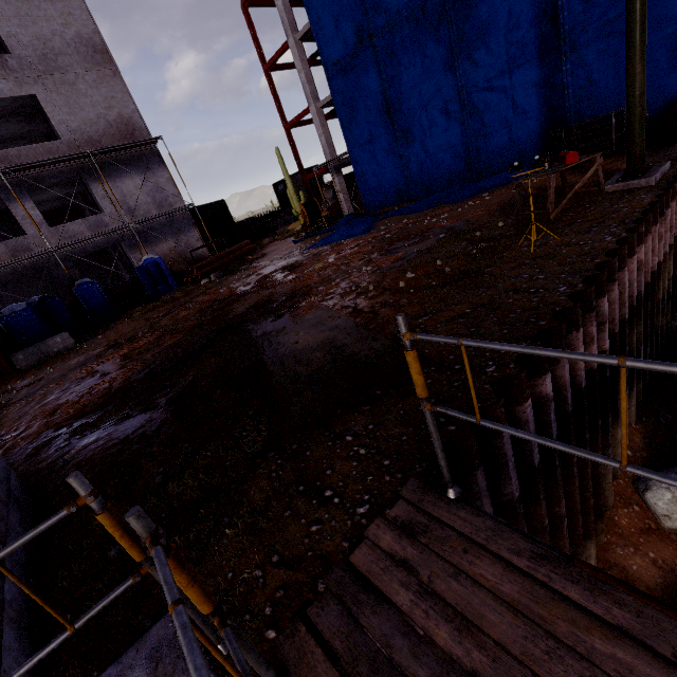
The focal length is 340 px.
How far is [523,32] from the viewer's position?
1273 cm

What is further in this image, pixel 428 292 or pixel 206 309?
pixel 206 309

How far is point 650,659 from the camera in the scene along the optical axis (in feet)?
4.62

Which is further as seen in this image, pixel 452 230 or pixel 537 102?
pixel 537 102

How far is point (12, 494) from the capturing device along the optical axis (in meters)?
3.88

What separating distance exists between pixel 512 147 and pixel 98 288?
2152 cm

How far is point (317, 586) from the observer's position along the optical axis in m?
2.20

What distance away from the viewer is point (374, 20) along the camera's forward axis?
16328 millimetres

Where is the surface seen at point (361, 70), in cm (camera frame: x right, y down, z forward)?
(121, -1432, 1808)

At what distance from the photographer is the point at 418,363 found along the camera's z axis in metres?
1.97

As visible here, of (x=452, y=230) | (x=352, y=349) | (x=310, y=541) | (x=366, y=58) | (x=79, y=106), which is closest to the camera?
(x=310, y=541)

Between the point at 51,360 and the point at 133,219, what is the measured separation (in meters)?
11.5

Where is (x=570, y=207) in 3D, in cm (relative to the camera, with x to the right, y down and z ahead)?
(536, -302, 782)

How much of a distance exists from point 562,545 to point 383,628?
439cm

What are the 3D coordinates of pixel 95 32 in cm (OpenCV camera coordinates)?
(-1374, -1733, 1916)

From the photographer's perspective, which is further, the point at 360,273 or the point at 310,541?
the point at 360,273

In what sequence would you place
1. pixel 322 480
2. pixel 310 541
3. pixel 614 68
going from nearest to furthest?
1. pixel 310 541
2. pixel 322 480
3. pixel 614 68

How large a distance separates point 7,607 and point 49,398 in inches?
303

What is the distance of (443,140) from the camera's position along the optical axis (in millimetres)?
16797

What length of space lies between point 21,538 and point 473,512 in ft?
7.67

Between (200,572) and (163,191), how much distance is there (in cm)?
2488

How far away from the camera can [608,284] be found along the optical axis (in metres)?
4.94

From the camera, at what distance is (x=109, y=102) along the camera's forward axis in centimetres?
1988
